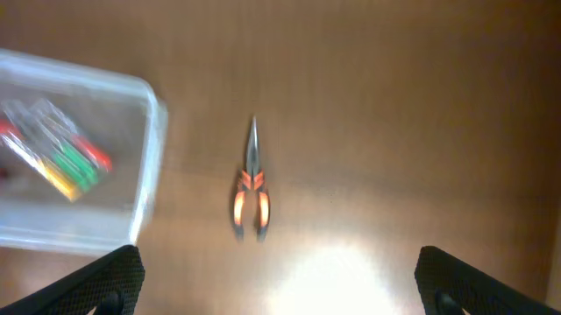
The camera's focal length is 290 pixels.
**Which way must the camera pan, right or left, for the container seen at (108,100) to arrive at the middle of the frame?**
left

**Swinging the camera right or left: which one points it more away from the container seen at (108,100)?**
right

